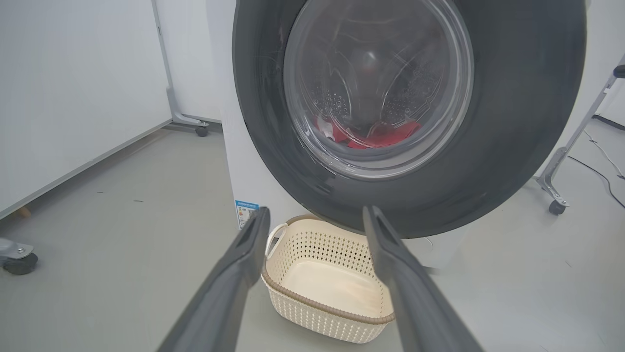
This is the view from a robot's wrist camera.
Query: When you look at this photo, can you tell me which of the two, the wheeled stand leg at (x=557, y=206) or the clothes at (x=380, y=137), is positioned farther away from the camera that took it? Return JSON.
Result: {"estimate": "wheeled stand leg"}
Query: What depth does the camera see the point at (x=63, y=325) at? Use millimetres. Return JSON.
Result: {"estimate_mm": 377}
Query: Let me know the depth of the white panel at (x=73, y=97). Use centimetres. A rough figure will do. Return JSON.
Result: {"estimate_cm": 65}
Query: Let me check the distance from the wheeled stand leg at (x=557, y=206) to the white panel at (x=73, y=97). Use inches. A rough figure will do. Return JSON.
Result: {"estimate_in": 66}
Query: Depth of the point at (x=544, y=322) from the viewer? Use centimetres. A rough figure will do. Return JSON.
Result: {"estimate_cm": 55}
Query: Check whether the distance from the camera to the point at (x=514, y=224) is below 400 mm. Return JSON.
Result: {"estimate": false}
